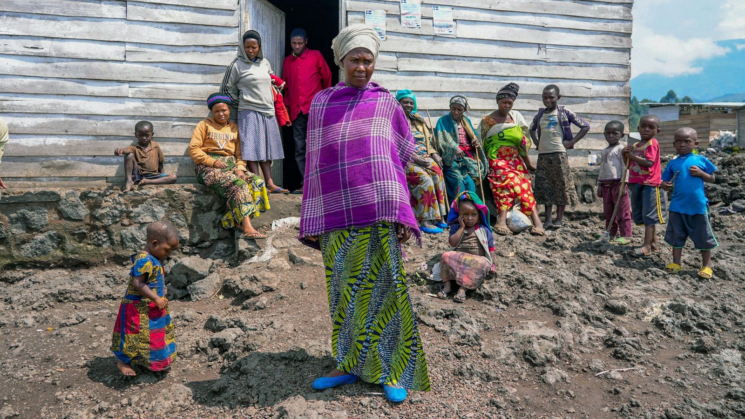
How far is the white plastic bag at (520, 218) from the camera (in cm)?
585.9
